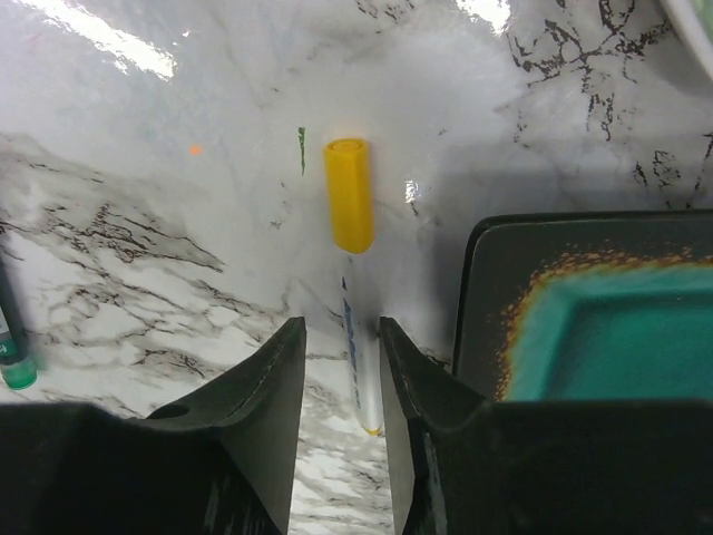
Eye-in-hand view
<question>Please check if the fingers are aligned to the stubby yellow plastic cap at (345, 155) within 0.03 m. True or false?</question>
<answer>false</answer>
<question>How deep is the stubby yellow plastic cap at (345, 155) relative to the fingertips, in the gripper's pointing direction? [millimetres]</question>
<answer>16 mm</answer>
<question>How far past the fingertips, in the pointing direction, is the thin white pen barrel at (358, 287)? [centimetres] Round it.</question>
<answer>1 cm</answer>
